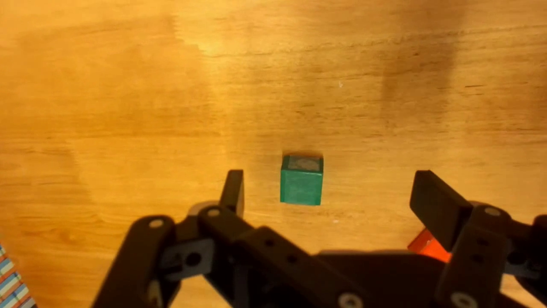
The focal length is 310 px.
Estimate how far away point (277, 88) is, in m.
0.243
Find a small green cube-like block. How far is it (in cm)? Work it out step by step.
Position in the image: (301, 182)
Opposite edges: (300, 204), (302, 154)
Span in the image = √((302 - 300)² + (204 - 154)²) = 50 px
Actual span ≈ 4.1 cm
Depth = focal length × actual span / span in the image = 310 × 4.1 / 50 = 25.4 cm
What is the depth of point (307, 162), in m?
0.257
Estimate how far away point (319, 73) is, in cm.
23.3
